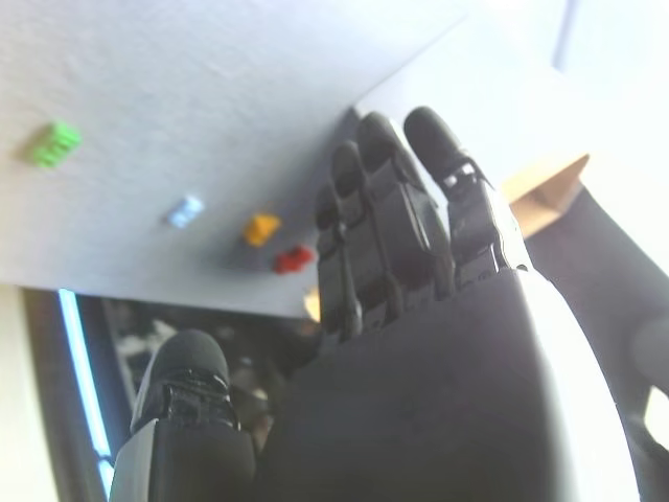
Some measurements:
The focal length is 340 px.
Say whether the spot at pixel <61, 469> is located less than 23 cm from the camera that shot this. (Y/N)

N

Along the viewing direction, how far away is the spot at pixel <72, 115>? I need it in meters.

It's about 0.223 m away.

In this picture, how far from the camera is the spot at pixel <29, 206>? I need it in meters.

Close to 0.260 m.

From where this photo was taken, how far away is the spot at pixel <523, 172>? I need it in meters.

It's roughly 0.264 m from the lens.

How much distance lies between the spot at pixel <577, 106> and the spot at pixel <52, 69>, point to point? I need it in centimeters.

It's about 35.3 cm.

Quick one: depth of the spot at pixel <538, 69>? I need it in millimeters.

I'd say 277 mm.

